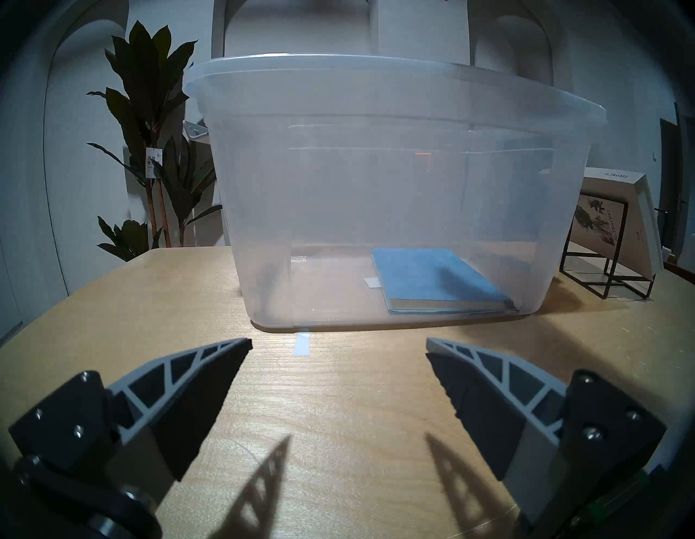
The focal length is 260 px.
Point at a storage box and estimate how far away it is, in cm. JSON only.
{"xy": [376, 151], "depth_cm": 19.9}
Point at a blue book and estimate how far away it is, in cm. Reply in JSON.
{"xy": [436, 280], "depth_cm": 25.1}
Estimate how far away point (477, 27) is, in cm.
128.1
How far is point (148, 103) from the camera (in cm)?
88.0
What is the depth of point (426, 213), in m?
0.223
